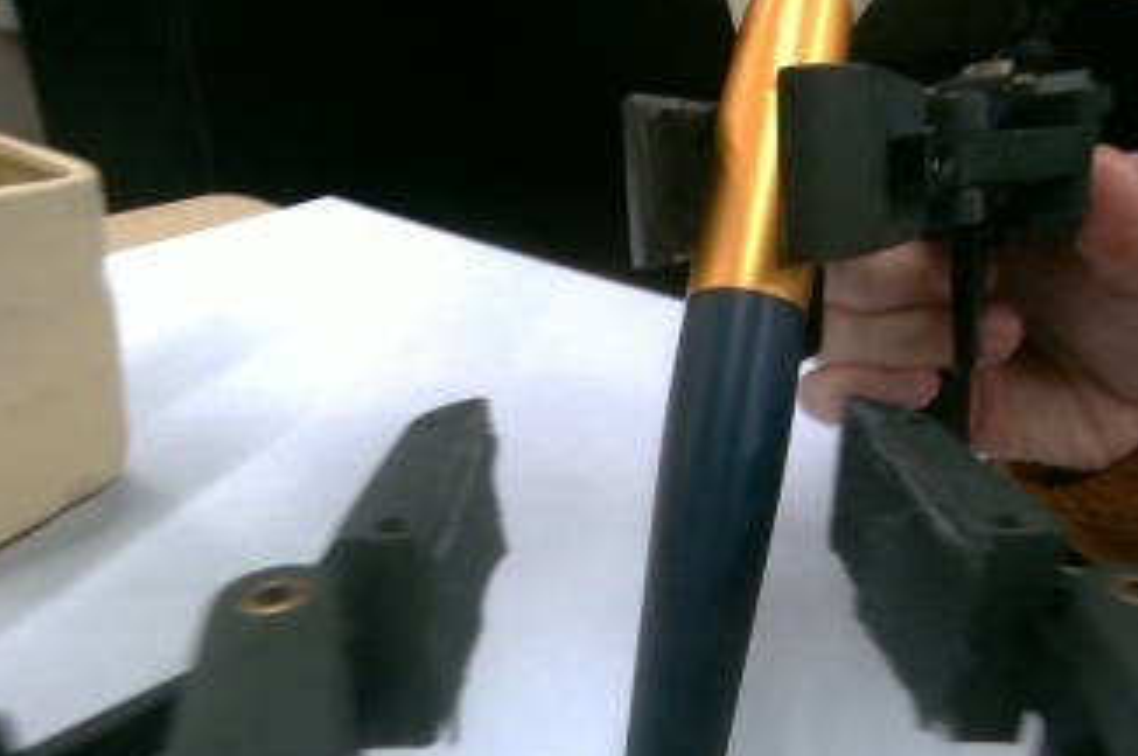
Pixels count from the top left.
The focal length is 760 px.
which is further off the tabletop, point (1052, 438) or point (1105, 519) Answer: It's point (1052, 438).
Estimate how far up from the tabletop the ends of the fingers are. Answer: The tips are 0.123 metres up.
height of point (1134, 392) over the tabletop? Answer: Its height is 0.117 metres.
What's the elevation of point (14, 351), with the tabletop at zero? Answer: It's 0.067 metres up.
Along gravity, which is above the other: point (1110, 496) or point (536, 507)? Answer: Point (1110, 496) is higher.
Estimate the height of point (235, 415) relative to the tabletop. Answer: It's 0.000 metres up.
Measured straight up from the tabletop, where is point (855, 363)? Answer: Its height is 0.114 metres.
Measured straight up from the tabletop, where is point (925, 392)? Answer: Its height is 0.112 metres.
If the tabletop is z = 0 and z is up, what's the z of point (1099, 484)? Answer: Its height is 0.082 metres.
